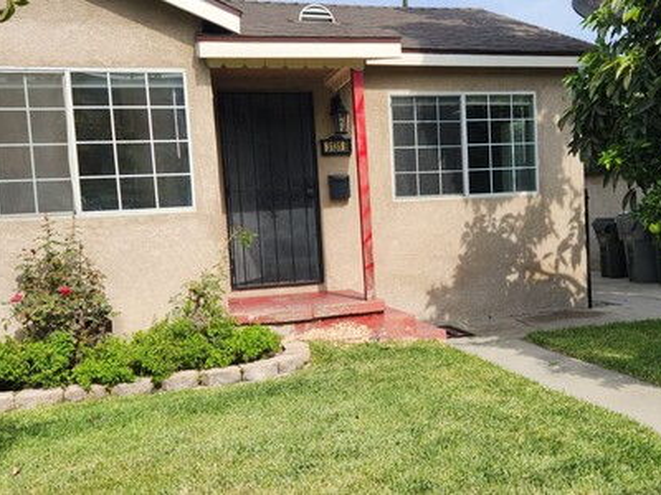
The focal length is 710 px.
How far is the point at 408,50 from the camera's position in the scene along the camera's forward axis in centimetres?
821

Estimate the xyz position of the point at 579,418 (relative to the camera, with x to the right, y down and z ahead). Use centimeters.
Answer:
(163, 113, 451)

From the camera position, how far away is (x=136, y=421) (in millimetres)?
5108

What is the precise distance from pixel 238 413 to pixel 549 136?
19.1 ft

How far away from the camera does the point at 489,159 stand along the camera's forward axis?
888cm

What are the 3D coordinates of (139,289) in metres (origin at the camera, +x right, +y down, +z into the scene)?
(-1.87, 0.41, 7.17)

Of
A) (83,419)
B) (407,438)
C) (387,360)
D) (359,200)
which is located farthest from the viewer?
(359,200)

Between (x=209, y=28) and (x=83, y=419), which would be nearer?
(x=83, y=419)

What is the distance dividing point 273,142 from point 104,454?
4830mm

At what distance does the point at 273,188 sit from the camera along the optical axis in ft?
28.1

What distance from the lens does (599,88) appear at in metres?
5.37

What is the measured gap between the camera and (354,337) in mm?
7276

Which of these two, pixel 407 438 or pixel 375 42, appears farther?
pixel 375 42

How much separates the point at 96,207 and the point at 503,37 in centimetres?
552

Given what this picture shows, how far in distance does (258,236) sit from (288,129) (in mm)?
1336

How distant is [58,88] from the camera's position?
706 centimetres

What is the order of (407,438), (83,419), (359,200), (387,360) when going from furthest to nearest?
1. (359,200)
2. (387,360)
3. (83,419)
4. (407,438)

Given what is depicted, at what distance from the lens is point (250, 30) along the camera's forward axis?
25.2 ft

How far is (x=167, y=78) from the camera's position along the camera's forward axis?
7234mm

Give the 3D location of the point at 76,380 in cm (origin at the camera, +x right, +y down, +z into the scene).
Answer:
(-204, 108, 594)

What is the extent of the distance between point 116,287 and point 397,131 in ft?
12.3

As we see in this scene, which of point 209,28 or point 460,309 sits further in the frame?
point 460,309

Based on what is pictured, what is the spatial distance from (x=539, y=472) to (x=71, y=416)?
3432 mm
